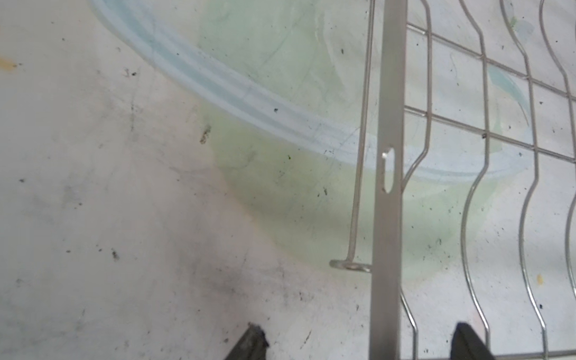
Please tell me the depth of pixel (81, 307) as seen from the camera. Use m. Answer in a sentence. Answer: Pixel (81, 307) appears at a camera distance of 0.140 m.
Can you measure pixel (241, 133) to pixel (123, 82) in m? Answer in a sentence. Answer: In the real scene, pixel (241, 133) and pixel (123, 82) are separated by 0.048 m, point to point.
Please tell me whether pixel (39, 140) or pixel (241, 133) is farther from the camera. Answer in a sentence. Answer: Between pixel (39, 140) and pixel (241, 133), the one lying at greater depth is pixel (241, 133).
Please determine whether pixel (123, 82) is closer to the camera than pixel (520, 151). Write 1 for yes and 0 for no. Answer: 1
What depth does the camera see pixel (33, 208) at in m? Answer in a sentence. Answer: Along the camera's viewing axis, pixel (33, 208) is 0.141 m out.
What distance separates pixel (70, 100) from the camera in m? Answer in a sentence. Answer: In this image, the depth of pixel (70, 100) is roughly 0.149 m.
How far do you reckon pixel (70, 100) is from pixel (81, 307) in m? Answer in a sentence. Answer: A string stretched from pixel (70, 100) to pixel (81, 307) would measure 0.069 m.
